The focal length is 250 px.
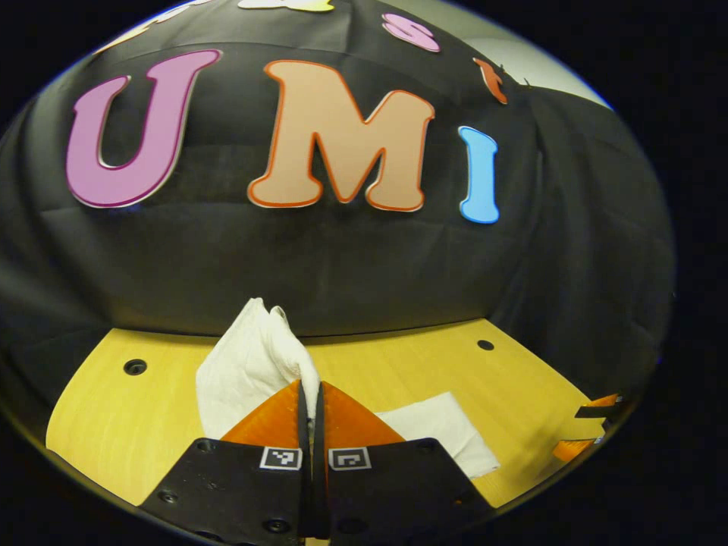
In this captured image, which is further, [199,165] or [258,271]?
[258,271]

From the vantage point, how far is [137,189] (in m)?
0.22

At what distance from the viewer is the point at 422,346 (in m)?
0.56

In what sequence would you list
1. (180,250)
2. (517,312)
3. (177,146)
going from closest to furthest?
(177,146) → (180,250) → (517,312)

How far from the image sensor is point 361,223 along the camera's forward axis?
1.286 ft

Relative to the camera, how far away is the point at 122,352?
11.15 inches

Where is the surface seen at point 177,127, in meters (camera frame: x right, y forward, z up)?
(-0.238, 0.199, 0.237)

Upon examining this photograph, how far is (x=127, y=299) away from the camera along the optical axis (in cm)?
28.5

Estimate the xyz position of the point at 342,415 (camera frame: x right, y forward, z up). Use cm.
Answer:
(-0.7, 9.7, -7.7)

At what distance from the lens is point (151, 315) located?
12.67 inches

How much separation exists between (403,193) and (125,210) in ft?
1.50

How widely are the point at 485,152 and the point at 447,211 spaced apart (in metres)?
0.21

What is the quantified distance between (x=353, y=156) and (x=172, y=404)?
0.53m

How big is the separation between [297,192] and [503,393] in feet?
1.97

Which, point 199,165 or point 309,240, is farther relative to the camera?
point 309,240

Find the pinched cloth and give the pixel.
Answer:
[252,357]

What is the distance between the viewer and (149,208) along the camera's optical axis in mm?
239

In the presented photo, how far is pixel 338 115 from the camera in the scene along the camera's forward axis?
0.29 m
